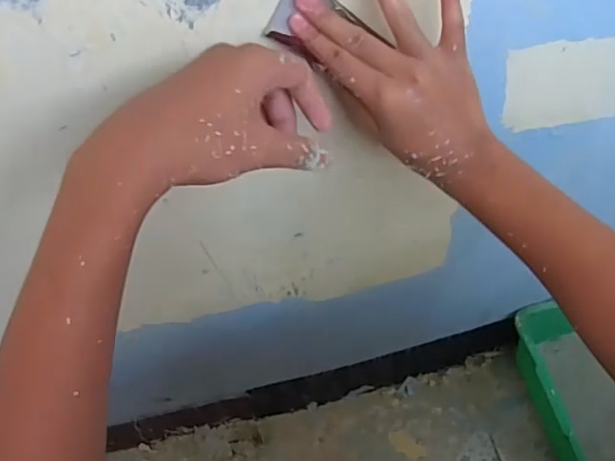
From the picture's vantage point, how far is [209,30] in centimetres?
40.0

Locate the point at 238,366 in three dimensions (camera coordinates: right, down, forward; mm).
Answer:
(-94, 181, 768)

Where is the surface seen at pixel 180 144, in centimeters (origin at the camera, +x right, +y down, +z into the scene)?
(-6.4, -4.3, 28.9)

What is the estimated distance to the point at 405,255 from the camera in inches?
26.07

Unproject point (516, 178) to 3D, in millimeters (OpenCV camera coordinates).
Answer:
(148, -38, 395)

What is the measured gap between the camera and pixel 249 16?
40.0 cm

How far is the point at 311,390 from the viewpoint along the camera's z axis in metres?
0.872

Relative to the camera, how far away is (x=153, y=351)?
687 mm

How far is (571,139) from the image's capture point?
0.583 metres

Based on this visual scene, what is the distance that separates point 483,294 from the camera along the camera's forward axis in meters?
0.774

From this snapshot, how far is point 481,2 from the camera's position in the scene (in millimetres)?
432

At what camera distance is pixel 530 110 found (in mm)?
538
